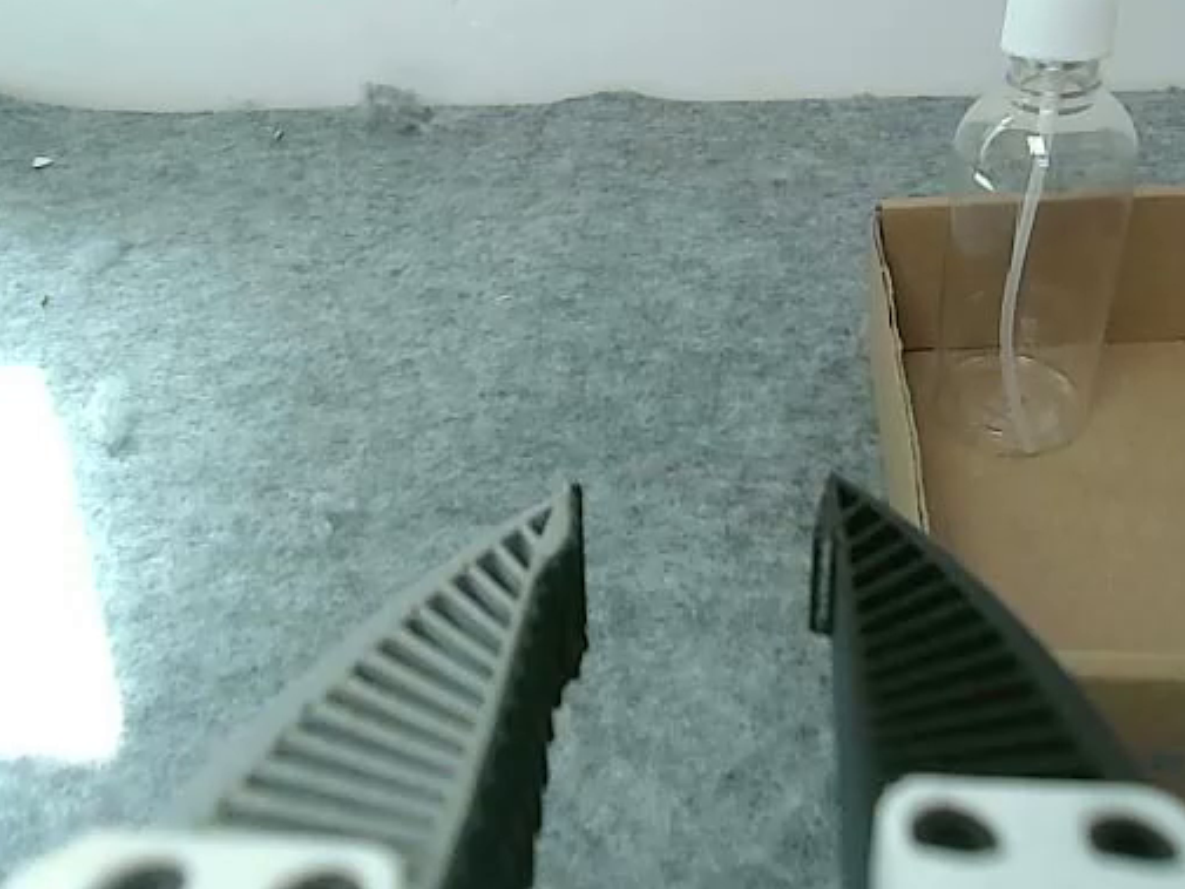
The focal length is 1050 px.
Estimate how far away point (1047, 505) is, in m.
0.310
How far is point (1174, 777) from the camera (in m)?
0.212
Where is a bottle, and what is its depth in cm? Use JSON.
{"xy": [1043, 151], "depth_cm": 27.5}
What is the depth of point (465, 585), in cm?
10.9
